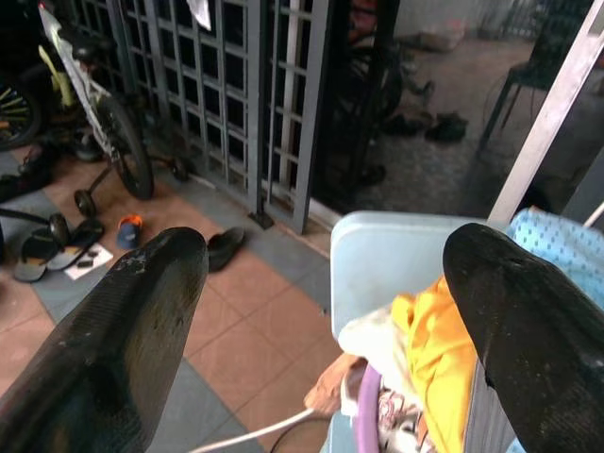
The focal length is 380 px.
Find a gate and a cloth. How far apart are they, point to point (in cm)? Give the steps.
Gate: pixel (236, 87), depth ~ 122.3 cm
Cloth: pixel (441, 353), depth ~ 26.3 cm
Difference across the image ~ 62.1 cm
Depth difference = 122.3 - 26.3 = 96.0 cm
Distance = sqrt(difference across the image**2 + depth difference**2) = sqrt(62.1**2 + 96.0**2) = 114.3 cm
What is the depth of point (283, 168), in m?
1.253
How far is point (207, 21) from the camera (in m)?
1.156
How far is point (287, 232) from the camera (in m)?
1.297
